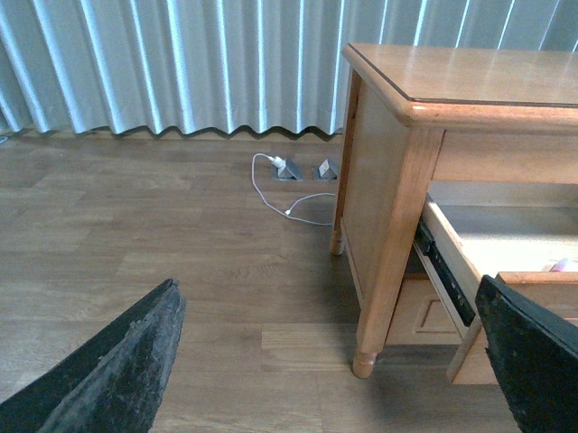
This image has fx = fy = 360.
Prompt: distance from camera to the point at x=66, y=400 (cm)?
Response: ~6.0 centimetres.

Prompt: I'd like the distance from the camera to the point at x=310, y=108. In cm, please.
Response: ~164.4 centimetres.

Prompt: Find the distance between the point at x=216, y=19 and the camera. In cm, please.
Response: ~136.3 centimetres.

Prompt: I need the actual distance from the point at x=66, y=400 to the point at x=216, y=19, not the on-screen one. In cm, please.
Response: ~154.9 centimetres.

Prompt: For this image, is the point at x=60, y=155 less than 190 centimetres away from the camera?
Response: Yes.

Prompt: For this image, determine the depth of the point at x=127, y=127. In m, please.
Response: ~1.631 metres.

